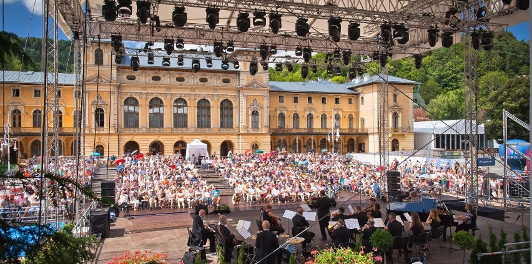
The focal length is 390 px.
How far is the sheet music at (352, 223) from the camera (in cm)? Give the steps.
Edge pixels: (345, 223), (358, 223)
Real size ~ 31.2 cm
Size in pixels = 358 - 345 = 13 px
Distance = focal length * real size / size in pixels = 390 * 31.2 / 13 = 936.0 cm
